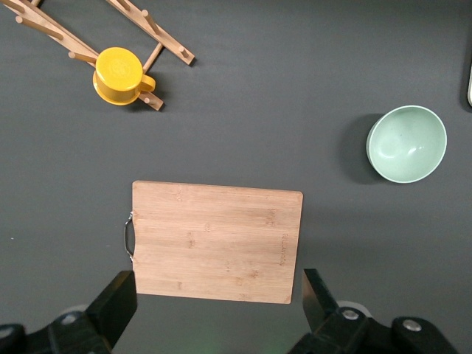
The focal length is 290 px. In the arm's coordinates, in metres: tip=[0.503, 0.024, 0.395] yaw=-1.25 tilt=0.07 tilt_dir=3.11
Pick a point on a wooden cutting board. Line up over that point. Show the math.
Wooden cutting board: at (220, 243)
Going straight down, the gripper lands at: (238, 180)
Offset right in the image ≈ -0.038 m
Offset up in the image ≈ -0.127 m
Image right, in the arm's axes = (cos(yaw), sin(yaw)) = (cos(-1.25), sin(-1.25)) = (0.315, -0.949)
Image up, in the arm's axes = (-sin(yaw), cos(yaw)) = (0.949, 0.315)
Move = offset right · image right + offset up · image up = -0.038 · (0.315, -0.949) + (-0.127) · (0.949, 0.315) = (-0.132, -0.004) m
New position = tip + move = (0.503, 0.024) + (-0.132, -0.004) = (0.371, 0.020) m
Length of the move = √((-0.132)² + (-0.004)²) = 0.132 m
Lined up already (within 0.02 m)? 0.132 ≥ 0.02, so no
